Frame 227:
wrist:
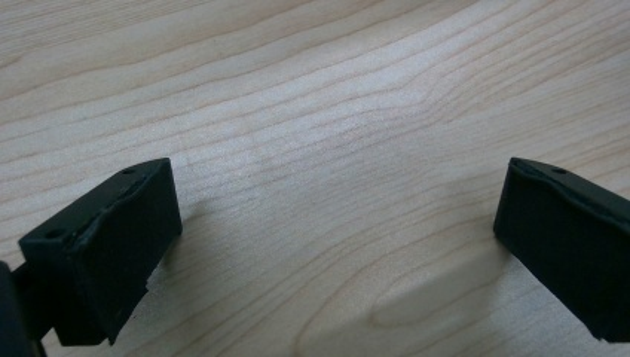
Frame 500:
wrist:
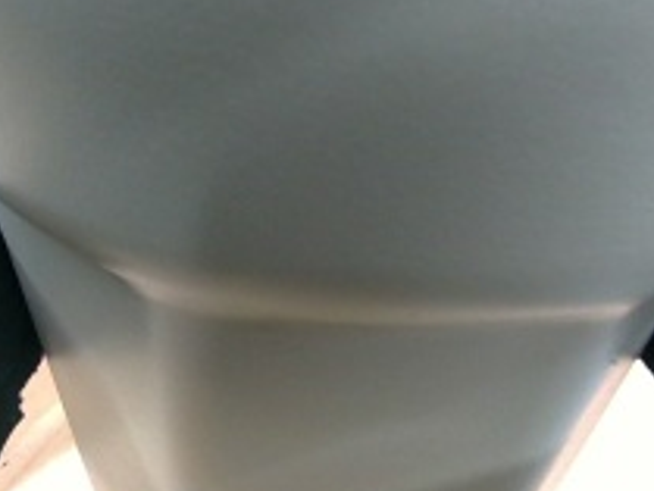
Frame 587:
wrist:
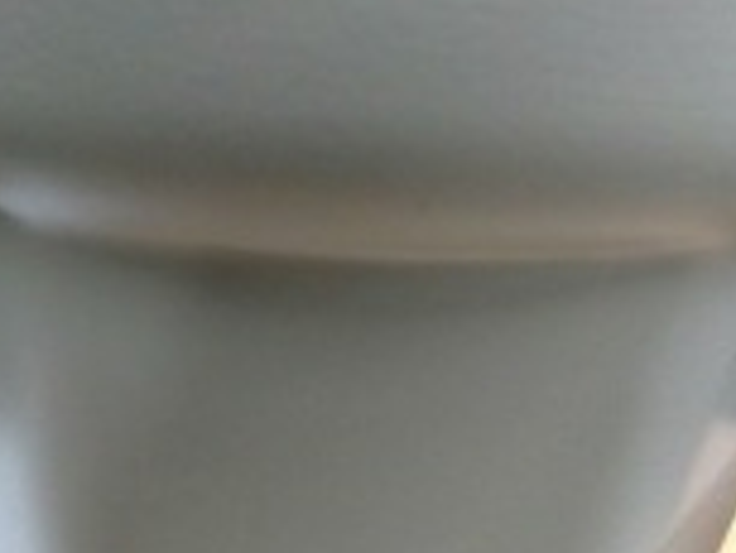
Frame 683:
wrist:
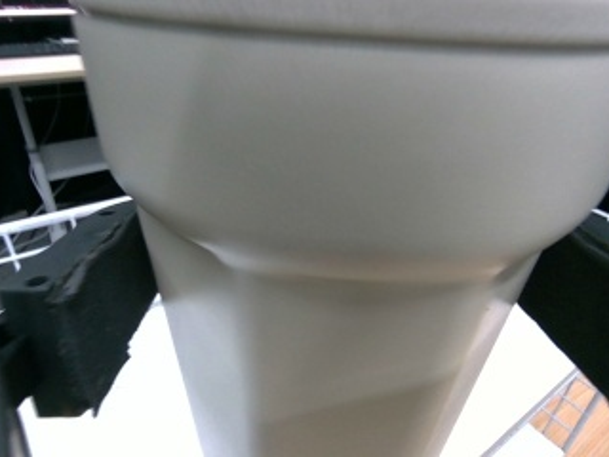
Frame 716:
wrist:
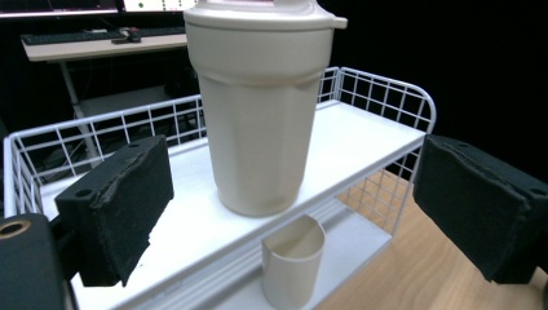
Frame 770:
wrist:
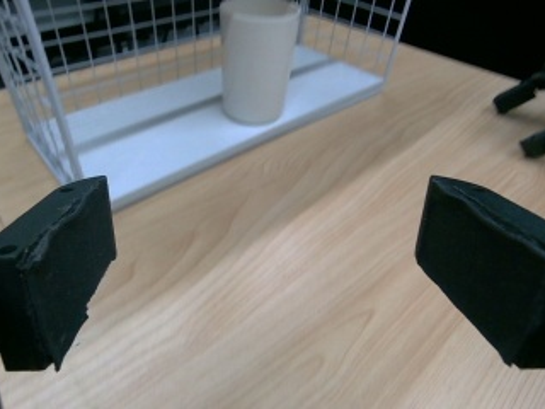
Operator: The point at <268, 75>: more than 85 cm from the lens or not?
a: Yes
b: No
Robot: b
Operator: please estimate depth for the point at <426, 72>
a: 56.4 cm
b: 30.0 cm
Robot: a
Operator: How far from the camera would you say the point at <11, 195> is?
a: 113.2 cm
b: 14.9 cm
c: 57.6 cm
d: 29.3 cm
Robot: d
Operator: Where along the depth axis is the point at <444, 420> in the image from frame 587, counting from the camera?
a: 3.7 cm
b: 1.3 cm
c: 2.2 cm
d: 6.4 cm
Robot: d
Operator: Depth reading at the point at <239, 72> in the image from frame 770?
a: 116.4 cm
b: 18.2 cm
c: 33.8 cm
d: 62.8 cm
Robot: c
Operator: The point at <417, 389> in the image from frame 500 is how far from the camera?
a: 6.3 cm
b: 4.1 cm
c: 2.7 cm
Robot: a
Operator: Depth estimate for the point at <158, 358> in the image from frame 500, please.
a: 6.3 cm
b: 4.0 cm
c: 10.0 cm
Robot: a
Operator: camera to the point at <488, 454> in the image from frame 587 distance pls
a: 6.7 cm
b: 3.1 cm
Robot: a
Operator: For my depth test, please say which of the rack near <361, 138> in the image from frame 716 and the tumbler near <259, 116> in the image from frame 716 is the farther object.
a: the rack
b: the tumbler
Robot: a
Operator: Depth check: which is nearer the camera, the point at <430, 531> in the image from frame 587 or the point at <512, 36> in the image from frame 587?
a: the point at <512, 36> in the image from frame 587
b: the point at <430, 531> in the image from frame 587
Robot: a
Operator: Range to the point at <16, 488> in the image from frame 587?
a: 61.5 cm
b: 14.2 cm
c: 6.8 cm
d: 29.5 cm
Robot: c
